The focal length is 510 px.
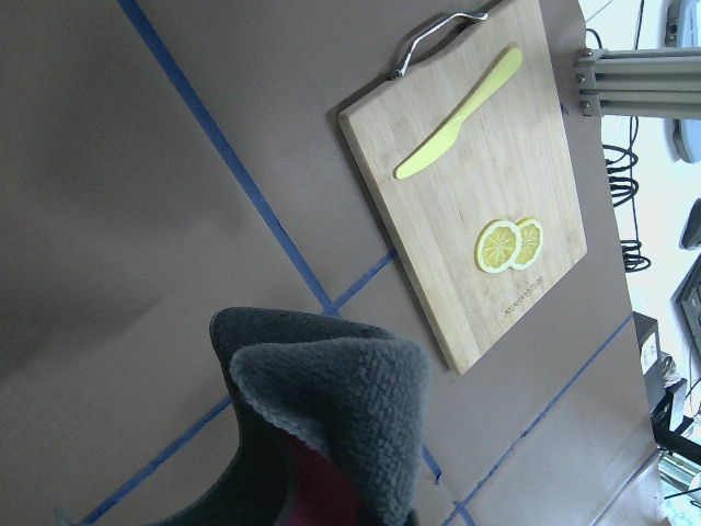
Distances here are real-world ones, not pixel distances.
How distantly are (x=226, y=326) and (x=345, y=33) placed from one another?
27.8cm

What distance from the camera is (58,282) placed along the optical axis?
1.101 feet

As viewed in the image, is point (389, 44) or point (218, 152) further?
point (389, 44)

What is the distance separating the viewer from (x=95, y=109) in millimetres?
320

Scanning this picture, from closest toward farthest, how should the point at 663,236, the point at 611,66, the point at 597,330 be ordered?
the point at 611,66 → the point at 597,330 → the point at 663,236

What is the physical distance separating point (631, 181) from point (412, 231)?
438 mm

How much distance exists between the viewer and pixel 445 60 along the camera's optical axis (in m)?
0.436

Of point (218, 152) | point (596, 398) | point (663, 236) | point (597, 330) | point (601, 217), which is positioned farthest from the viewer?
point (663, 236)

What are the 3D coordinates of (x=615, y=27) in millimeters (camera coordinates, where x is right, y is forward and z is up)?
(380, 730, 342)

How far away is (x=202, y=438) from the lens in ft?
1.407

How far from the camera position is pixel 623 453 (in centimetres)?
92.5

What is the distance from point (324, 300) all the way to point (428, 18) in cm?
26.0

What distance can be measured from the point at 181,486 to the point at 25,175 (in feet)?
0.902

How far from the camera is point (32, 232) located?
32.0 centimetres

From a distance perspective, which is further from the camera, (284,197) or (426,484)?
(426,484)

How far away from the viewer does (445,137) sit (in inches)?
18.00

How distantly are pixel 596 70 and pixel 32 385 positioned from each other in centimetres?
58.4

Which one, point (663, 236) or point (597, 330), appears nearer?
point (597, 330)

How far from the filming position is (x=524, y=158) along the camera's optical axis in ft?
1.730

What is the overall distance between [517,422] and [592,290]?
0.208 meters

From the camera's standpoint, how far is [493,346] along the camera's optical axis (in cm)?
61.6

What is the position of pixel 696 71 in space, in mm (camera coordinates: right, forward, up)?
(311, 456, 175)

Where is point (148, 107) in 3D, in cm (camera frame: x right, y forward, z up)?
(-13.4, 33.7, 10.4)
